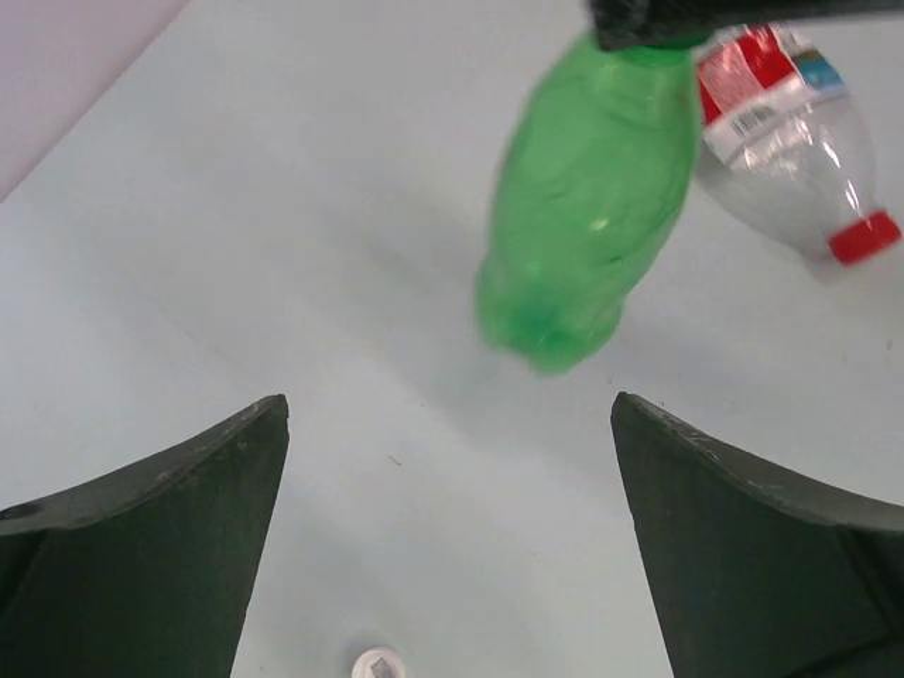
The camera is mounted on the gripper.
Operator: Side of the green bottle with respect to the end effector: left or right?
Robot: Right
Operator: I need to center on the red-white label. Shift left or right?
Robot: Right
Operator: Robot, how far forward along the tool axis is the red-white label from your fingertips?
Robot: 24.7 cm
